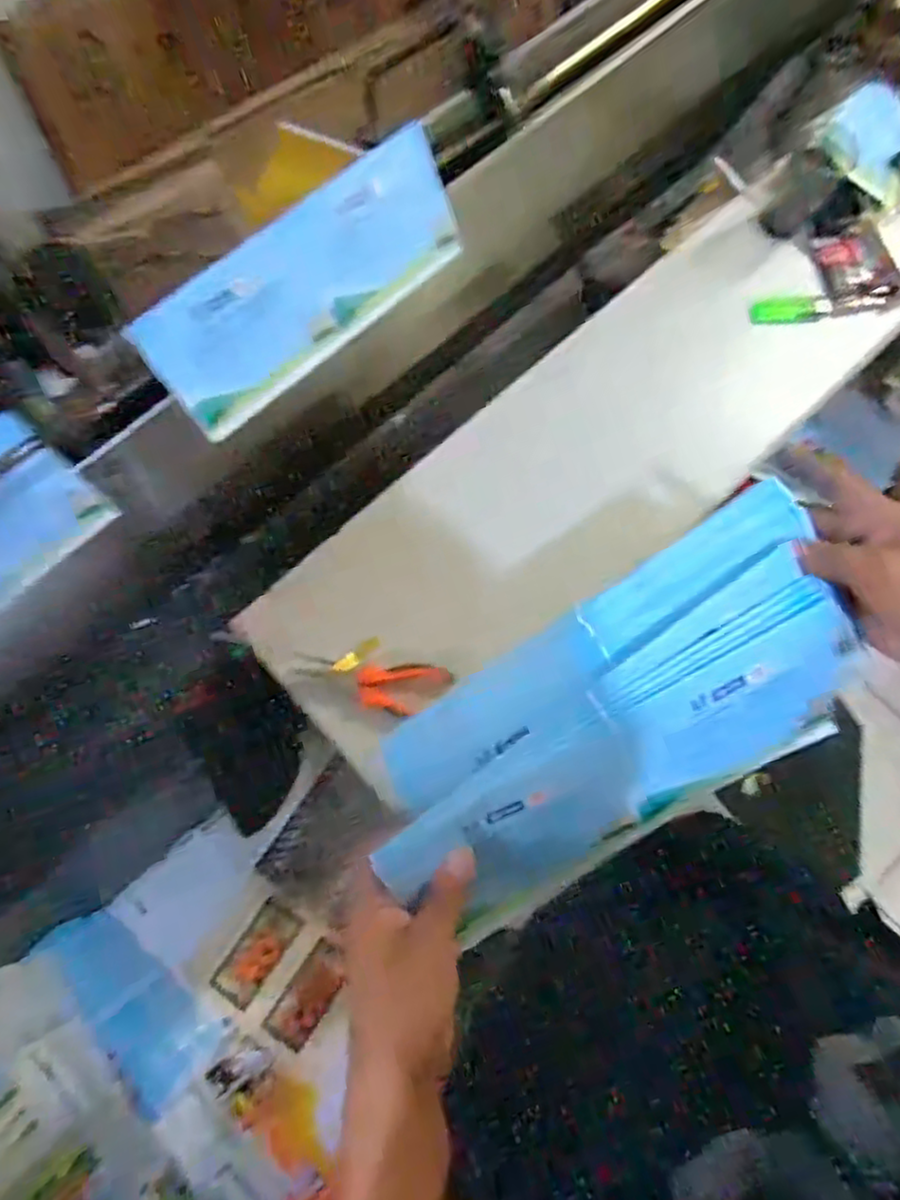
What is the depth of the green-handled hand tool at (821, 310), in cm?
75.1
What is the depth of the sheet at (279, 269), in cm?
58.2
